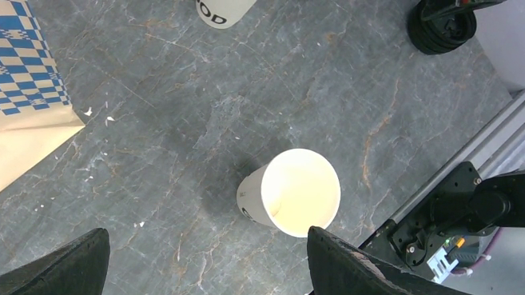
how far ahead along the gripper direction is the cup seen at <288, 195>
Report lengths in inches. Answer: 7.3
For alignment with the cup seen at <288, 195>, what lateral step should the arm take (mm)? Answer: right: 99
